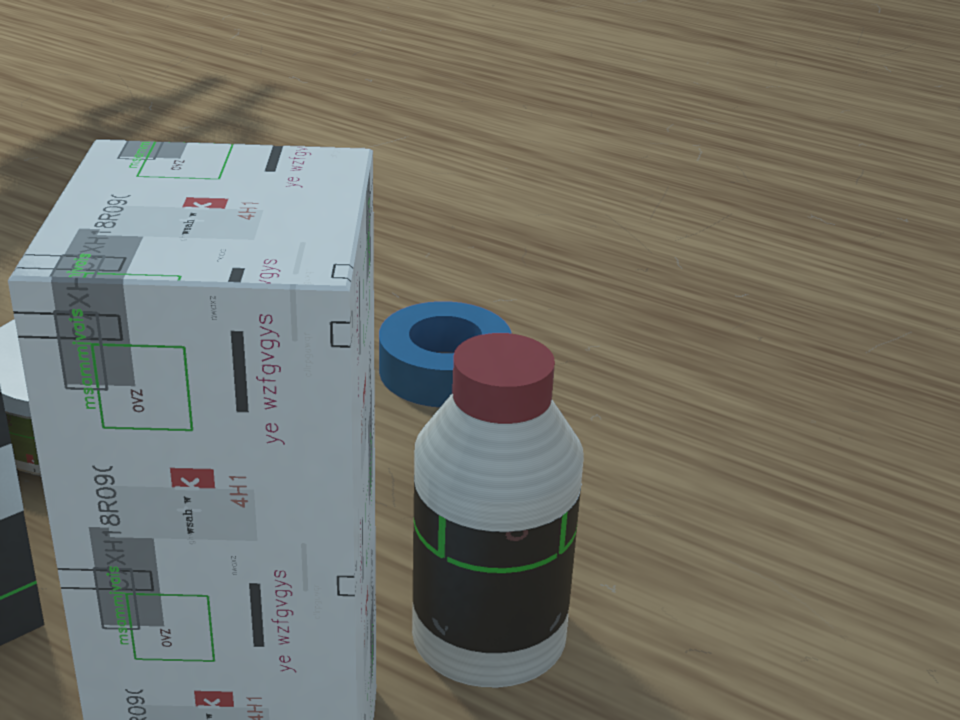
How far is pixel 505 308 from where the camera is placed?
0.64 meters

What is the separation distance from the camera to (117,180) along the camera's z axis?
0.998 feet

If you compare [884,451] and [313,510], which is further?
[884,451]

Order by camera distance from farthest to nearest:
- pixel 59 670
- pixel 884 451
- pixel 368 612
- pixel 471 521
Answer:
pixel 884 451
pixel 59 670
pixel 471 521
pixel 368 612

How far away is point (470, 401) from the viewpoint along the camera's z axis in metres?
0.39

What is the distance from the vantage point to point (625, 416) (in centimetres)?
56.1

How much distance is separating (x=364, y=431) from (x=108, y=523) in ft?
0.21

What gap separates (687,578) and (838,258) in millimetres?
279

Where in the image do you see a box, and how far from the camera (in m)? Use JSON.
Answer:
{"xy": [209, 427], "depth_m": 0.283}

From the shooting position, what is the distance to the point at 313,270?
0.27 metres

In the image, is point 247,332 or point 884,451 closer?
point 247,332

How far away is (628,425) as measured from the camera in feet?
1.82

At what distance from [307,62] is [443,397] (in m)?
0.43

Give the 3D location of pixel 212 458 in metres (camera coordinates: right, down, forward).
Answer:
(-0.058, 0.021, 0.288)

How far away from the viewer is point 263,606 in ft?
1.02

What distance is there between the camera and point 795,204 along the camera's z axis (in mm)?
748

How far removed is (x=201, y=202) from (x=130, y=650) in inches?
4.30

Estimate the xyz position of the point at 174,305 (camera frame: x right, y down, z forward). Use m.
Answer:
(-0.062, -0.011, 0.267)
